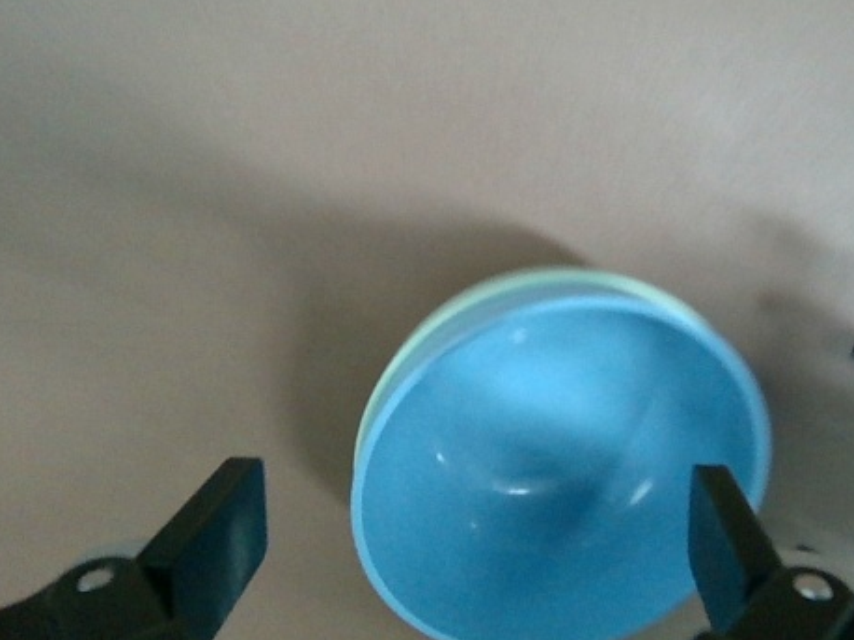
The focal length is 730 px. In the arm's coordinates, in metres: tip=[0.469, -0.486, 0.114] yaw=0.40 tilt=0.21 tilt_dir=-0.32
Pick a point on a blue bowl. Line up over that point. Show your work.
Blue bowl: pixel (541, 422)
Where the gripper would land: (448, 324)
Offset right in the image: about 0.034 m
Offset up in the image: about -0.038 m
Image right, in the arm's axes = (cos(yaw), sin(yaw)) = (cos(0.40), sin(0.40)) = (0.921, 0.389)
Image up, in the arm's axes = (-sin(yaw), cos(yaw)) = (-0.389, 0.921)
Move = offset right * image right + offset up * image up = 0.034 * (0.921, 0.389) + (-0.038) * (-0.389, 0.921) = (0.046, -0.022) m
New position = tip + move = (0.469, -0.486) + (0.046, -0.022) = (0.515, -0.508) m
Distance to move = sqrt(0.046^2 + (-0.022)^2) = 0.051 m
Already lined up (within 0.02 m)? 0.051 >= 0.02, so no
